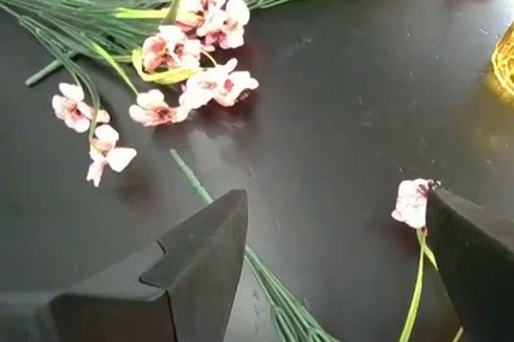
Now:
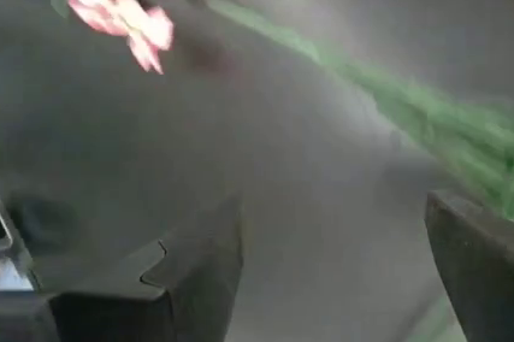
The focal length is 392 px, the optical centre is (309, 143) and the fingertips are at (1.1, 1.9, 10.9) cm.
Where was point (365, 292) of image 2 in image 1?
out of view
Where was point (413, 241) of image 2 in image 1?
out of view
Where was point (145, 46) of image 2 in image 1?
[99, 161]
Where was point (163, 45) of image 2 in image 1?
[117, 170]
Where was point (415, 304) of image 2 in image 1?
out of view
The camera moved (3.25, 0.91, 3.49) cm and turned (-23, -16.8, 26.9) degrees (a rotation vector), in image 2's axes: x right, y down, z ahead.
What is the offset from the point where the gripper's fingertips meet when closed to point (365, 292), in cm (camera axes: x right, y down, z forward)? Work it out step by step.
Match in image 1: out of view, so can't triangulate
Depth by eye ≈ 20.3 cm
Right of the camera = (x - centre x) × depth / focal length = (365 - 309) × 20.3 / 392 = 2.9 cm
Down from the camera = (y - centre y) × depth / focal length = (292 - 143) × 20.3 / 392 = 7.7 cm
From the fingertips = (right, down, depth) - fingertips = (2.9, 7.7, 20.3) - (1.1, 1.9, 10.9) = (1.8, 5.8, 9.4) cm
If I closed now, would that point be between the fingertips? no
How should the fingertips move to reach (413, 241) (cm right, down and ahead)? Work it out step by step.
Match in image 1: out of view, so can't triangulate
Depth by eye ≈ 19.1 cm
Right of the camera = (x - centre x) × depth / focal length = (413 - 309) × 19.1 / 392 = 5.1 cm
Down from the camera = (y - centre y) × depth / focal length = (241 - 143) × 19.1 / 392 = 4.8 cm
From the fingertips = (right, down, depth) - fingertips = (5.1, 4.8, 19.1) - (1.1, 1.9, 10.9) = (4.0, 2.9, 8.2) cm
If I closed now, would that point be between the fingertips? no
